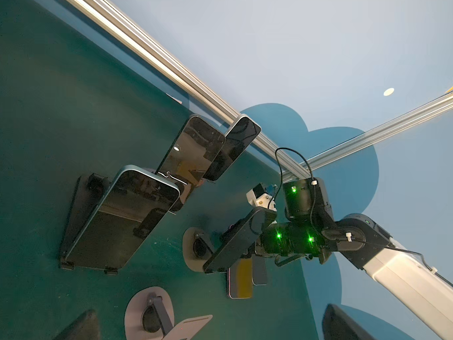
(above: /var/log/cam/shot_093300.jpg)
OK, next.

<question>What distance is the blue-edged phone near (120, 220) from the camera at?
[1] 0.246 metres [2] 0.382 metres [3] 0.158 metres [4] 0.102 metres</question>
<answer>1</answer>
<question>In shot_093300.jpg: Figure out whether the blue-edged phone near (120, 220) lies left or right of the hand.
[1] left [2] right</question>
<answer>1</answer>
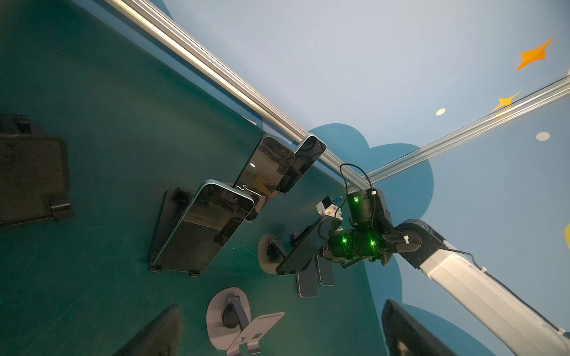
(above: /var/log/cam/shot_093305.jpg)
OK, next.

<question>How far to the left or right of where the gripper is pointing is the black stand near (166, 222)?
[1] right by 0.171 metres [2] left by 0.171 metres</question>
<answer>2</answer>
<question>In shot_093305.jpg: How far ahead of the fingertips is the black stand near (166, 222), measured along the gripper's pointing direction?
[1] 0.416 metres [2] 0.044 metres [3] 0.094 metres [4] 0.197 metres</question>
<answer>4</answer>
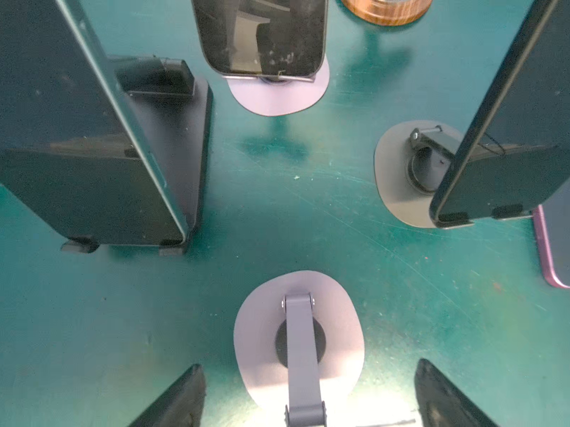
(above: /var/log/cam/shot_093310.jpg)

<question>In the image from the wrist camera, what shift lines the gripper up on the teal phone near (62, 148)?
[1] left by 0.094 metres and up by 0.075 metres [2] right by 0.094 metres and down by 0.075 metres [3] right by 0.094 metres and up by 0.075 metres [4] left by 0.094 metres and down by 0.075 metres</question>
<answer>1</answer>
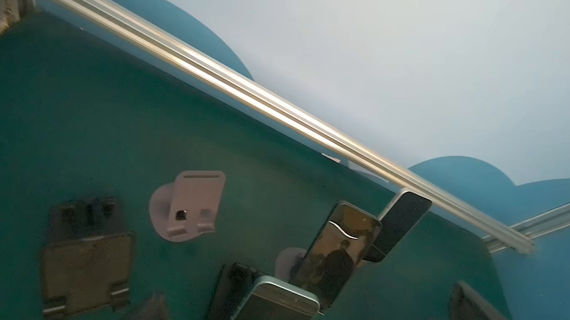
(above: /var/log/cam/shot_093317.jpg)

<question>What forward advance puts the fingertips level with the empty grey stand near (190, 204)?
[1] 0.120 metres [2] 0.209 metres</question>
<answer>2</answer>
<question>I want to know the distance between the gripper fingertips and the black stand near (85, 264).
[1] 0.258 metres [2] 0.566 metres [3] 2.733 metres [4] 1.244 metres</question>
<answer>1</answer>
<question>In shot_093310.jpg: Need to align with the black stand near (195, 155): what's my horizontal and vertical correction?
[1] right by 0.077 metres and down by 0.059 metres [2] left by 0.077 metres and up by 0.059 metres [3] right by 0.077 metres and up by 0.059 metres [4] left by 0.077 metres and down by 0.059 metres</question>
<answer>2</answer>
